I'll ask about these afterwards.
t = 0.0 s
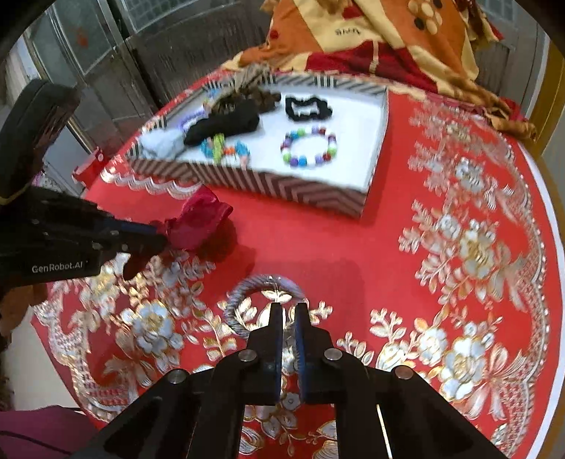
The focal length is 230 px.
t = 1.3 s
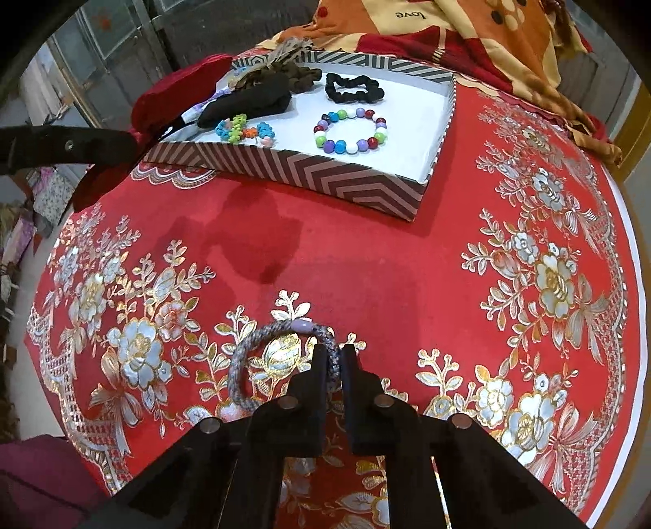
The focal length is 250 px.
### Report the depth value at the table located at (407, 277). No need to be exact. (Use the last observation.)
14 cm

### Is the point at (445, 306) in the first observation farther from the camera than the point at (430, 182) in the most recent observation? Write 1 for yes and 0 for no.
0

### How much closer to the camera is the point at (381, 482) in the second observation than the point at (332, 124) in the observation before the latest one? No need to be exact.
17 cm

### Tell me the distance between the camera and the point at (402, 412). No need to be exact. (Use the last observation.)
7 cm

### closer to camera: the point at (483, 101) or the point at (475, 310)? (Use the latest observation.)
the point at (475, 310)

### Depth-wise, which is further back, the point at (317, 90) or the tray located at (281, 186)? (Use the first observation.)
the point at (317, 90)

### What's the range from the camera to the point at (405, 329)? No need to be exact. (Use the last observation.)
13 cm

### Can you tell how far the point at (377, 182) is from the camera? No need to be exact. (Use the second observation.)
13 cm

